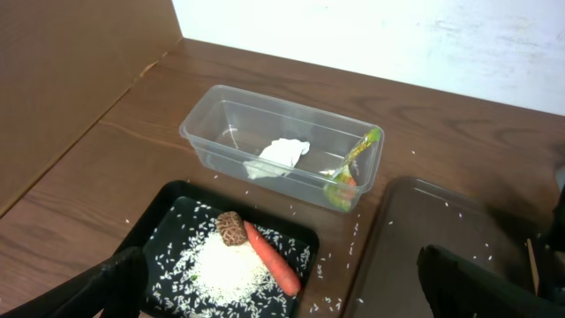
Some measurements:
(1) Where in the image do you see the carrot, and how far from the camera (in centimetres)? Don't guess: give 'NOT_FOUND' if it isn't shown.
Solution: x=269, y=260, 41 centimeters
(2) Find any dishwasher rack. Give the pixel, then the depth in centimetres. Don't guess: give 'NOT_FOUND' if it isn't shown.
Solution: NOT_FOUND
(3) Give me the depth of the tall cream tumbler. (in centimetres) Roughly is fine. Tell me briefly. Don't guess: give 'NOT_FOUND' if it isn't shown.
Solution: NOT_FOUND
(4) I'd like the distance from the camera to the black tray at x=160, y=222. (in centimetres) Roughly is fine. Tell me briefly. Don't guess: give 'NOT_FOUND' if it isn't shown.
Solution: Measured from the camera, the black tray at x=160, y=222 is 47 centimeters away.
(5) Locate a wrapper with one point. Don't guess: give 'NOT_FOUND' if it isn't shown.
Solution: x=343, y=190
